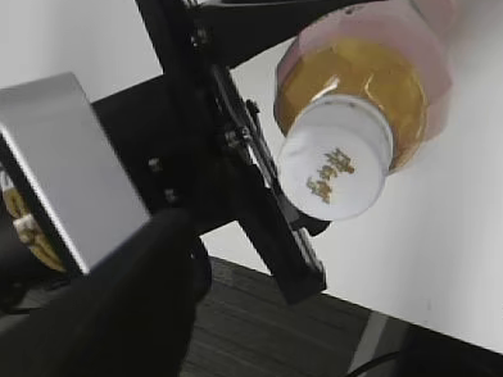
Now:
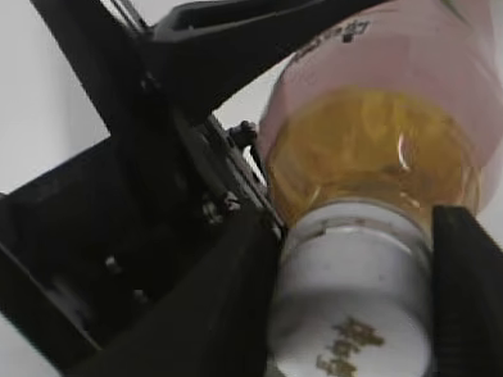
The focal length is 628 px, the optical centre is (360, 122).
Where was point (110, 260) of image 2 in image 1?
[153, 162]
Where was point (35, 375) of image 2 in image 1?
[117, 197]
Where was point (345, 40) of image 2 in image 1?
[347, 13]
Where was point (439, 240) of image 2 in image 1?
on the gripper
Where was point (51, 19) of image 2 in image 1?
out of view
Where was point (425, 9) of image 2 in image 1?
[404, 10]
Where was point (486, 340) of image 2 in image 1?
on the gripper
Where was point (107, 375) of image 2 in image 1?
on the gripper
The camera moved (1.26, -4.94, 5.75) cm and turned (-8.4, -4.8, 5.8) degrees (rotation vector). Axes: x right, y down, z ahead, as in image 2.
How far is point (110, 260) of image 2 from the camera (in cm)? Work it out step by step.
Same point in image 1: (153, 162)
Lens distortion: small
With the camera's turn undone = (153, 162) rotated by (8.4, 4.8, -5.8) degrees = (210, 88)
Shift in y = 88 - 260 = -172 px
Pixels from centre = 88 - 122 = -34 px
Depth = (focal length * move down - pixels from centre * move ahead) / shift = (628 * (-4.94) - (-34) * 5.75) / (-172) = (-3102.32 - (-195.5)) / (-172) = -2906.82 / (-172) = 16.9 cm
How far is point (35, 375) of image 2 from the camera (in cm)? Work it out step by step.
Same point in image 1: (117, 197)
Lens distortion: small
With the camera's turn undone = (117, 197) rotated by (8.4, 4.8, -5.8) degrees = (181, 125)
Shift in y = 125 - 375 = -250 px
Pixels from centre = 125 - 122 = 3 px
Depth = (focal length * move down - pixels from centre * move ahead) / shift = (628 * (-4.94) - 3 * 5.75) / (-250) = (-3102.32 - 17.25) / (-250) = -3119.57 / (-250) = 12.5 cm
